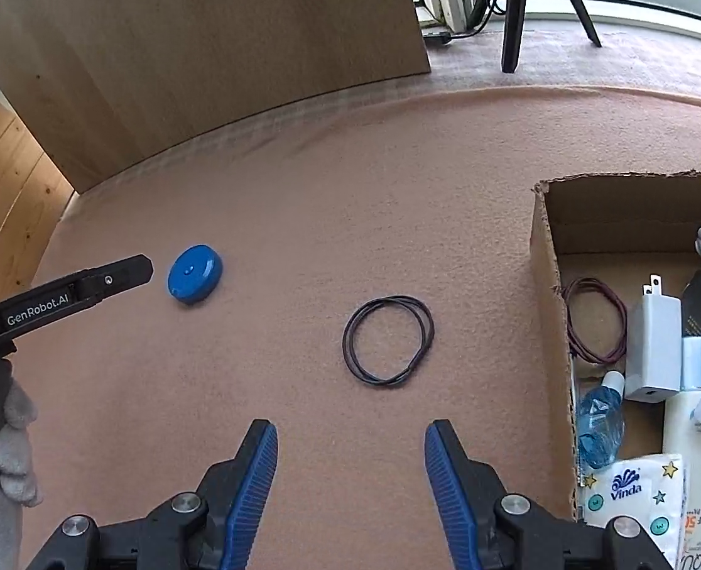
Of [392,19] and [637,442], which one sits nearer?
[637,442]

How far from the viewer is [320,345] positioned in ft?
0.782

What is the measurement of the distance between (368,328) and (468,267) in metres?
0.073

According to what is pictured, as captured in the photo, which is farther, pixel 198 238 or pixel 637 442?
pixel 198 238

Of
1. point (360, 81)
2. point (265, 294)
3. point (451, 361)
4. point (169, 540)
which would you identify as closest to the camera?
point (169, 540)

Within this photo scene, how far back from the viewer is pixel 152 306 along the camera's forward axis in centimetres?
30.9

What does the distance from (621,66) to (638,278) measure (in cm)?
27.8

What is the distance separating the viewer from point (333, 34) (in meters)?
0.329

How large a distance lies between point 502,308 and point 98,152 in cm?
54.6

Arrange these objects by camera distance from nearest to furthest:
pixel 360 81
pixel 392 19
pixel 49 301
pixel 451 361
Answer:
pixel 49 301 < pixel 451 361 < pixel 392 19 < pixel 360 81

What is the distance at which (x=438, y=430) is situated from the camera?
0.102 m

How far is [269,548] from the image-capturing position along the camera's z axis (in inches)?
7.23

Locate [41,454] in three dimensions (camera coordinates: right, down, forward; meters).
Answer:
(-0.326, 0.164, 0.281)

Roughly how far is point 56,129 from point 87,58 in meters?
0.140

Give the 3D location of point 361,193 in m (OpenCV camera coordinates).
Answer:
(0.008, -0.070, 0.290)

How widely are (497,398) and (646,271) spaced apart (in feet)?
0.411

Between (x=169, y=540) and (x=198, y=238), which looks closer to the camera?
(x=169, y=540)

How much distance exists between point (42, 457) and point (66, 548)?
0.373 meters

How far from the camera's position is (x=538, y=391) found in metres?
0.183

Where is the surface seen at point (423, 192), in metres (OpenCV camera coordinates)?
(0.052, -0.067, 0.272)

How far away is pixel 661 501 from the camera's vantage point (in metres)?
0.096

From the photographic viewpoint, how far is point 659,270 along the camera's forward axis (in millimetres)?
183

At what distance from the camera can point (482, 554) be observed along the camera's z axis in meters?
0.058
